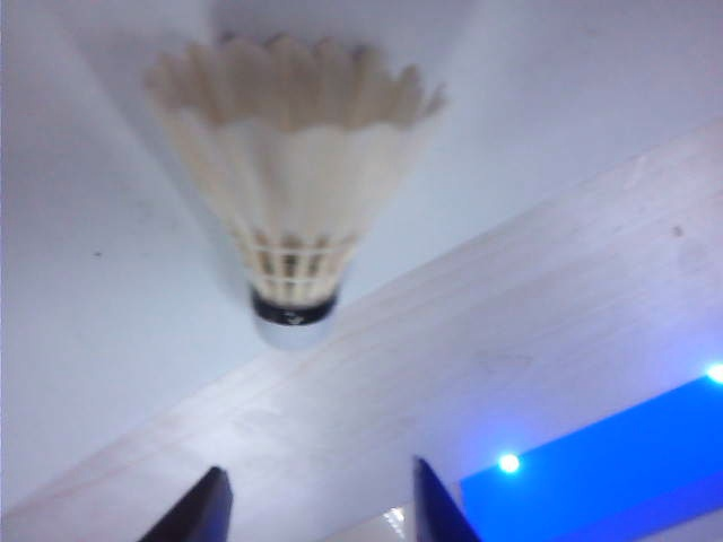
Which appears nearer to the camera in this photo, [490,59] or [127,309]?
[490,59]

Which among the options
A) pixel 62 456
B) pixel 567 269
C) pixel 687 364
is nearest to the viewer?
pixel 62 456

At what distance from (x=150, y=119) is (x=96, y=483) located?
22.1 cm

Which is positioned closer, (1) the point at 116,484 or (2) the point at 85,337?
(2) the point at 85,337

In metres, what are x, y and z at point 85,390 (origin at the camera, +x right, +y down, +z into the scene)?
(-0.102, 0.042, 0.184)

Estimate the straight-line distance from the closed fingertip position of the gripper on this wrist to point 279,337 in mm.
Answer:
61

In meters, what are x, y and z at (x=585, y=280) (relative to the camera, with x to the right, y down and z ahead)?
(0.100, 0.004, 0.240)

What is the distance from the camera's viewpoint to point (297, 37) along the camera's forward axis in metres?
0.139

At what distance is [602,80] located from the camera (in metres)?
0.147

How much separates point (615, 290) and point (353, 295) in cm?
14.0

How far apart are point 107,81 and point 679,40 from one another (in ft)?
0.520

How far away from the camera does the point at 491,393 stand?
10.42 inches

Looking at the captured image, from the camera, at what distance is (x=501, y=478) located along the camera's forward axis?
287 millimetres

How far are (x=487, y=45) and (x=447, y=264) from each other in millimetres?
109

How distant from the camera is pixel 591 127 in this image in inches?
6.00

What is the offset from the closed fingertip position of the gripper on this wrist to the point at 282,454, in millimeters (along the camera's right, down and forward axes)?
(-38, 59, 180)

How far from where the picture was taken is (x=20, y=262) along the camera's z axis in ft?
0.534

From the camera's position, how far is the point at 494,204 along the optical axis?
16.2 centimetres

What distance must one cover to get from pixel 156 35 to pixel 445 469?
0.247 meters

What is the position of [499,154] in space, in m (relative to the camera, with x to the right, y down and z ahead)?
(0.039, -0.036, 0.155)

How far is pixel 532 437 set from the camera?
10.95 inches

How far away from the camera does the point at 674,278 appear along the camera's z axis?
0.793ft

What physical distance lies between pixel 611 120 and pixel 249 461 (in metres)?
0.235

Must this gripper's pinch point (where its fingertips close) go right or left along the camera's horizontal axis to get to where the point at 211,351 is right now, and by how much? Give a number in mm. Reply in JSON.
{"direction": "left", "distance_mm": 47}

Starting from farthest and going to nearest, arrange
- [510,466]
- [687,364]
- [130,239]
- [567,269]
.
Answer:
[510,466] → [687,364] → [567,269] → [130,239]

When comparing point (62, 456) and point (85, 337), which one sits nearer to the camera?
point (85, 337)

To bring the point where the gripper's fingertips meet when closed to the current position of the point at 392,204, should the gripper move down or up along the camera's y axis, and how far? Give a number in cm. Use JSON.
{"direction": "up", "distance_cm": 5.9}
